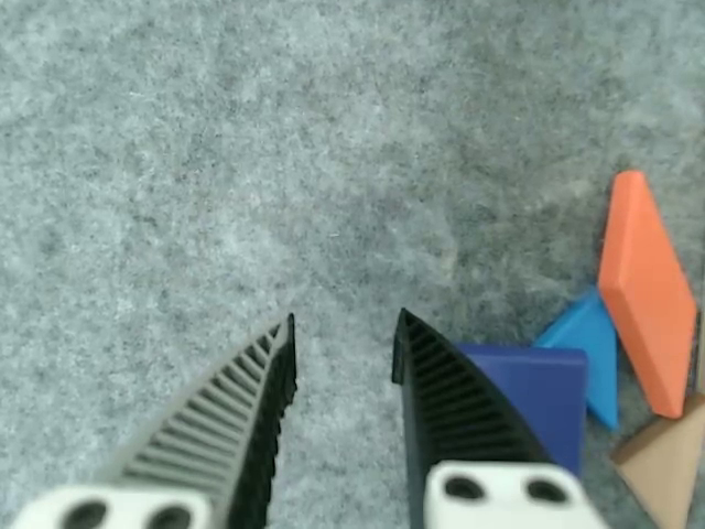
What's the depth to pixel (58,413)?
1) 15.3cm
2) 7.3cm
3) 3.5cm
4) 1.6cm
Answer: 1)
Give an estimate of the distance between pixel (695,164) and pixel (58,413).
1) 21.1cm
2) 43.5cm
Answer: 1)
Along the viewing direction, how far away is pixel (184,212)?
1) 7.7cm
2) 15.0cm
Answer: 2)
